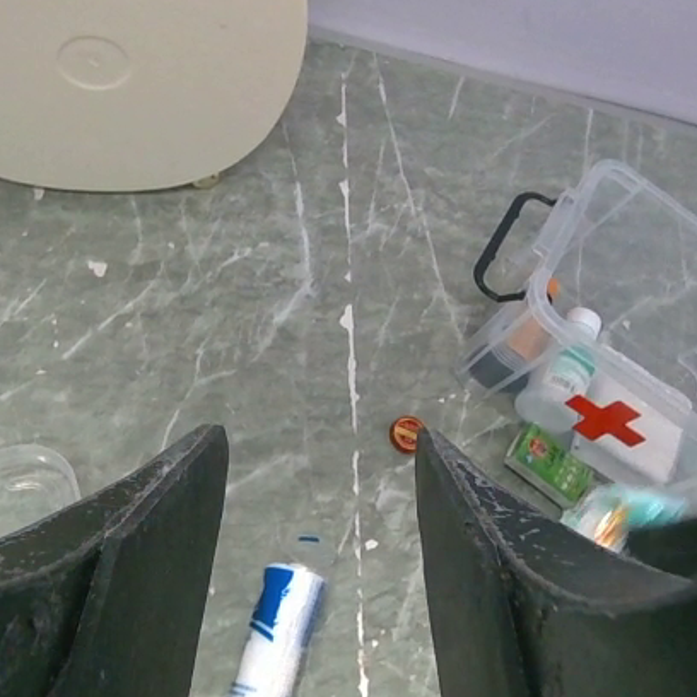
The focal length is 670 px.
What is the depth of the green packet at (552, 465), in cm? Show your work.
True size ≈ 3.4 cm
Edge pixels: (536, 485), (565, 449)
Size in the image = √((565 − 536)² + (485 − 449)²) = 46 px
Depth = focal length × true size ÷ size in the image = 670 × 3.4 ÷ 46 = 49.5 cm
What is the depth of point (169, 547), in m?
0.11
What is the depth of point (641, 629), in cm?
4.7
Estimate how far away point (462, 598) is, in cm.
10.0
